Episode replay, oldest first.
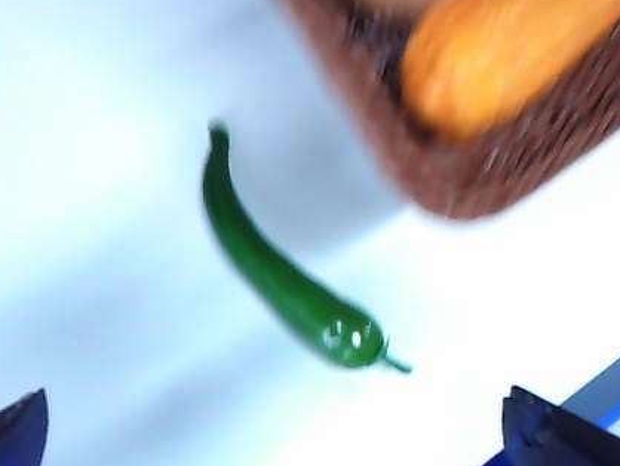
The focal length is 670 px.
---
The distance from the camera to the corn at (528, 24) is 27.7 centimeters.
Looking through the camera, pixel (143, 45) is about 40.1 centimeters away.
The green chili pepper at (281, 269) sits 33.3 centimeters from the camera.
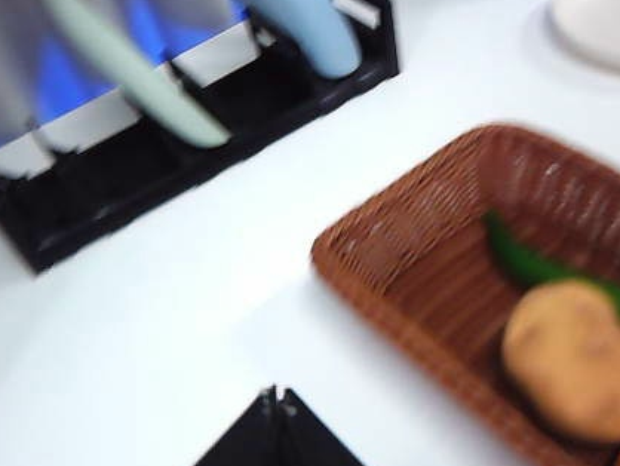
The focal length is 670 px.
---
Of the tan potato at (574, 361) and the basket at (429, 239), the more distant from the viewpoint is the basket.
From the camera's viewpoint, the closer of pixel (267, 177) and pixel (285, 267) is pixel (285, 267).
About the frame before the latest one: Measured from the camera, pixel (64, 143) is 37.5 centimeters away.
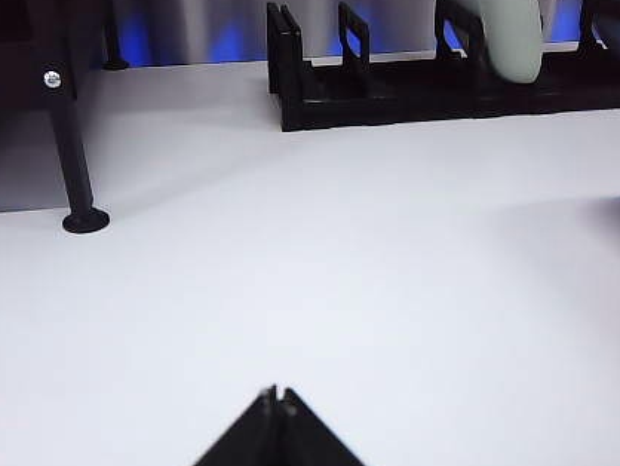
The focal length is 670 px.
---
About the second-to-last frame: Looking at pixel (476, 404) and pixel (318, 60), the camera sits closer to pixel (476, 404).
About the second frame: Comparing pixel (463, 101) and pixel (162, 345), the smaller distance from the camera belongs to pixel (162, 345).
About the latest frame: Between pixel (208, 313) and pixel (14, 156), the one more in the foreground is pixel (208, 313).
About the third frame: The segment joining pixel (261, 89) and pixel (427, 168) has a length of 22.9 centimeters.
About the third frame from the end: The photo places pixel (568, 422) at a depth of 10.6 centimeters.
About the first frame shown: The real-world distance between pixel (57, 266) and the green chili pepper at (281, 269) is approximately 12.2 centimeters.
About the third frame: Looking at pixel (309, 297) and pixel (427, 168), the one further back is pixel (427, 168).
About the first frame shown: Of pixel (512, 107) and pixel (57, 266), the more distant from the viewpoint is pixel (57, 266).
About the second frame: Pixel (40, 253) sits 56.7 centimeters from the camera.
